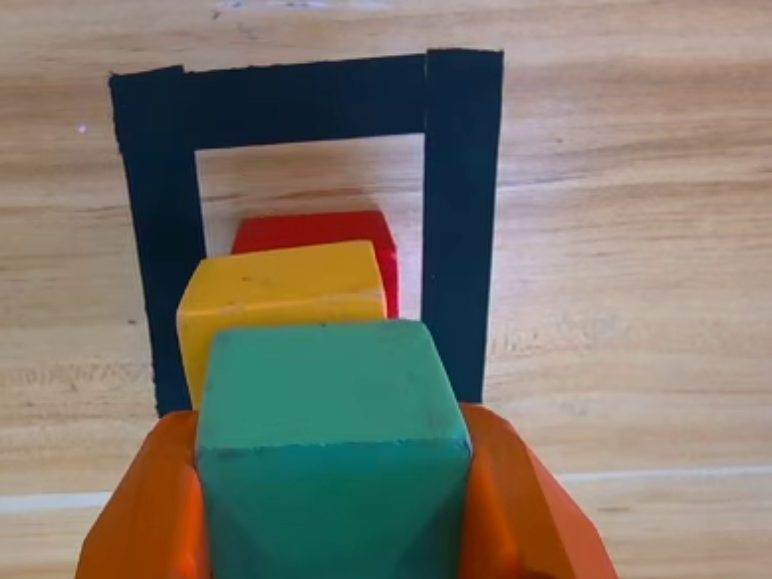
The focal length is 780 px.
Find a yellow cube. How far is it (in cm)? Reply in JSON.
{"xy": [316, 282], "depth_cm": 15.1}
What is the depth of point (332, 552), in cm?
12.3
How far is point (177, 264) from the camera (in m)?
0.227
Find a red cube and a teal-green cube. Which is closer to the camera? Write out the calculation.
Red cube: pixel (268, 232), depth ≈ 21.0 cm
Teal-green cube: pixel (330, 435), depth ≈ 11.7 cm
Comparison: 11.7 < 21.0
Closer to the camera: teal-green cube
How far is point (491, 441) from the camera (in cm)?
12.2
